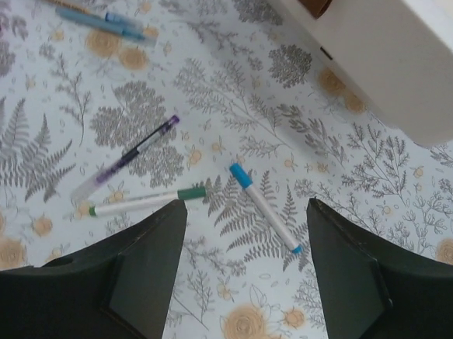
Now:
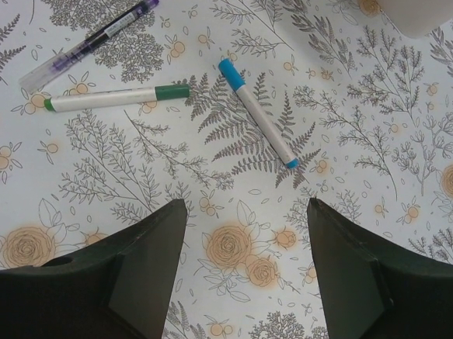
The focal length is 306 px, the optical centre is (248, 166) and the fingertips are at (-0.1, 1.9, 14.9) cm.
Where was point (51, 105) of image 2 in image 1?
[94, 212]
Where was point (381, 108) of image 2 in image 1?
[373, 192]
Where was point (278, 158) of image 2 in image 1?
[284, 244]
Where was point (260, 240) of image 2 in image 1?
[272, 320]
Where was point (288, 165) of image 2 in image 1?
[293, 251]
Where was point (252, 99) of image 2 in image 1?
[259, 195]
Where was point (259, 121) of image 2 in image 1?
[265, 213]
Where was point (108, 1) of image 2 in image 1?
[139, 123]
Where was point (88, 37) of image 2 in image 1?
[124, 154]
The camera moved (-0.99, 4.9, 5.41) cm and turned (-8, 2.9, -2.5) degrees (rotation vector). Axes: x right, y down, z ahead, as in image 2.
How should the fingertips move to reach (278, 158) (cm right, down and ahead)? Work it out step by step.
Match in image 1: (284, 244)
Lens distortion: small
Without the rotation = (284, 244) rotated by (8, -2.9, 2.5) degrees = (265, 201)
Parallax in y = 201 − 158 = 43 px
Pixels from centre = 201 − 166 = 35 px
Depth = (focal length × move down − pixels from centre × move ahead) ÷ parallax = (306 × 4.9 − 35 × 5.41) ÷ 43 = (1499.4 − 189.35) ÷ 43 = 1310.05 ÷ 43 = 30.5 cm
Right of the camera = (x − centre x) × depth ÷ focal length = (278 − 248) × 30.5 ÷ 306 = 3.0 cm
Down from the camera = (y − centre y) × depth ÷ focal length = (158 − 166) × 30.5 ÷ 306 = -0.8 cm
Offset = (right, down, depth) − fingertips = (3.0, -0.8, 30.5) − (-0.1, 1.9, 14.9) = (3.1, -2.7, 15.6) cm
Is that point where the fingertips would close? no
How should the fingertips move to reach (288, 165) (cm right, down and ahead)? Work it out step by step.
Match in image 1: (293, 251)
Lens distortion: small
Without the rotation = (293, 251) rotated by (8, -2.9, 2.5) degrees = (274, 208)
Parallax in y = 208 − 165 = 43 px
Pixels from centre = 208 − 166 = 42 px
Depth = (focal length × move down − pixels from centre × move ahead) ÷ parallax = (306 × 4.9 − 42 × 5.41) ÷ 43 = (1499.4 − 227.22) ÷ 43 = 1272.18 ÷ 43 = 29.6 cm
Right of the camera = (x − centre x) × depth ÷ focal length = (288 − 248) × 29.6 ÷ 306 = 3.9 cm
Down from the camera = (y − centre y) × depth ÷ focal length = (165 − 166) × 29.6 ÷ 306 = -0.1 cm
Offset = (right, down, depth) − fingertips = (3.9, -0.1, 29.6) − (-0.1, 1.9, 14.9) = (4.0, -2.0, 14.7) cm
Is that point where the fingertips would close? no
